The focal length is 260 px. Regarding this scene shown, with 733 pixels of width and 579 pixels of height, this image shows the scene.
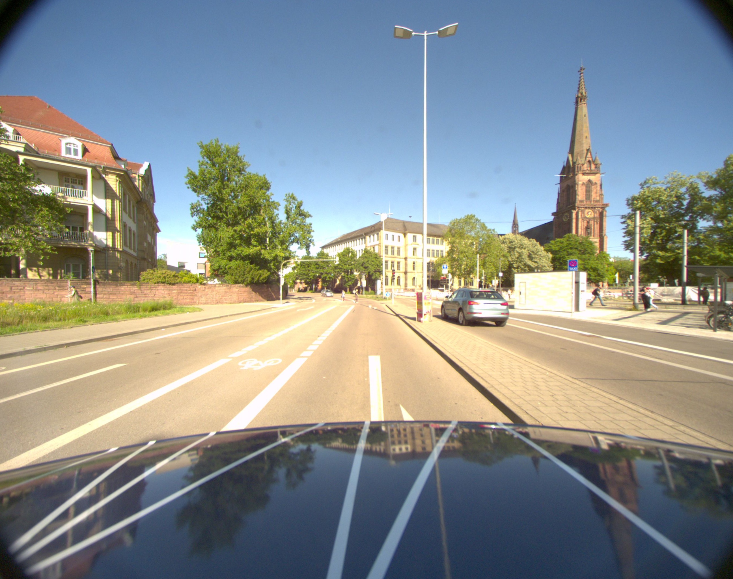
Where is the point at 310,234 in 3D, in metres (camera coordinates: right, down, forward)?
(-7.75, -7.76, 34.73)

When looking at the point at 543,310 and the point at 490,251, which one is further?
the point at 490,251

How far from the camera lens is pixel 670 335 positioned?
923 centimetres

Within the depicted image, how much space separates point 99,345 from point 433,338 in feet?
37.2

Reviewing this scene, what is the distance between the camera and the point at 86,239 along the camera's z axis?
2794 cm

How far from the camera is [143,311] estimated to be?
15.9 meters

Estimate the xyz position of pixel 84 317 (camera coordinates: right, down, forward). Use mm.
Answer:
(-14057, 1216, 12754)

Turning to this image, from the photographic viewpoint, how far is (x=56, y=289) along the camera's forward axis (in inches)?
743

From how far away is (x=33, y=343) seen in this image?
8354 millimetres

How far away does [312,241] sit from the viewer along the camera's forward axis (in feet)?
115

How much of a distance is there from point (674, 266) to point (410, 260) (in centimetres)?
5316

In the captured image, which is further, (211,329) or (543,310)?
(543,310)

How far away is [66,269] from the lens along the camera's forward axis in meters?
27.8

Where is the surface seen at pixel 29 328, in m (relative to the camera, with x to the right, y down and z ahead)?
(-13.56, 1.44, 10.31)

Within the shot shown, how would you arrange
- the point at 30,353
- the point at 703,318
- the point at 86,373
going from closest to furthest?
the point at 86,373
the point at 30,353
the point at 703,318

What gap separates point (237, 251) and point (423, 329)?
28817 millimetres

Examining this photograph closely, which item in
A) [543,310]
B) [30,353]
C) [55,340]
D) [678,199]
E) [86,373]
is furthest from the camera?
[678,199]

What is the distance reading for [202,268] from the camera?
78.5m

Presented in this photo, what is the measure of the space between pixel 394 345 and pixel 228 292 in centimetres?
2682

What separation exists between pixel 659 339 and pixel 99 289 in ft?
109

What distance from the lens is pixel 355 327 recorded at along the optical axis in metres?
11.6

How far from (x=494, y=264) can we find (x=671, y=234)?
29.0 metres

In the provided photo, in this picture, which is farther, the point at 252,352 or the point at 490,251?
the point at 490,251
